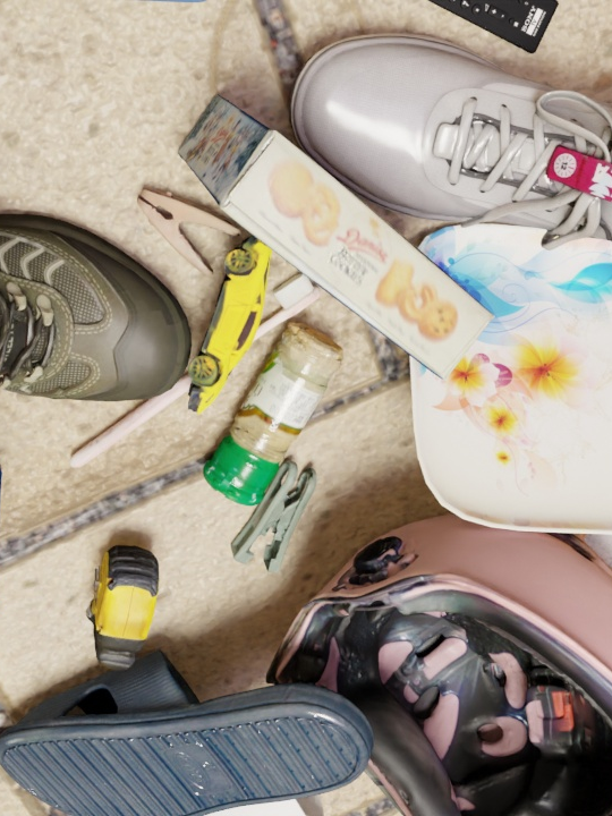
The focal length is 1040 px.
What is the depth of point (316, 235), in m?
0.509
